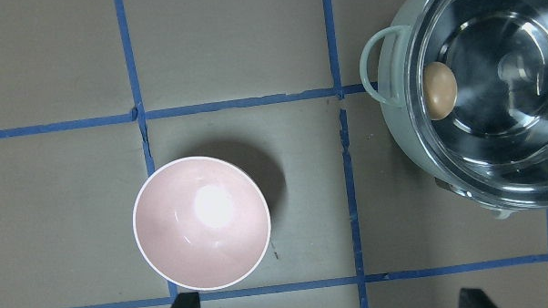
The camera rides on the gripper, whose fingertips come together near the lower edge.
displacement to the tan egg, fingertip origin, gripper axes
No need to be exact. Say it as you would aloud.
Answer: Right thirteen centimetres, up nine centimetres, forward twenty-seven centimetres
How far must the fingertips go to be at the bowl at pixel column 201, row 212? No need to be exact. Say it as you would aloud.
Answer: Thirty-eight centimetres
